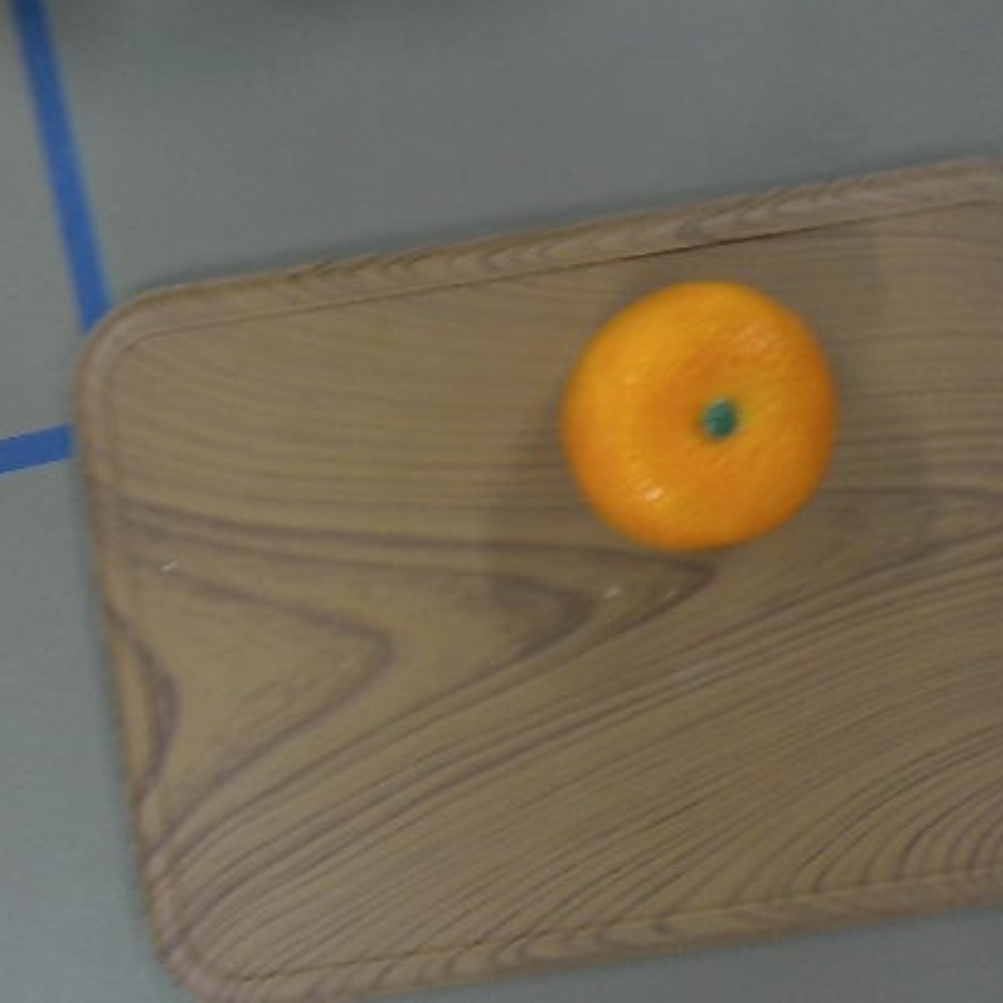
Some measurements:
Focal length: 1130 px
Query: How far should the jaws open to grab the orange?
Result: 6.9 cm
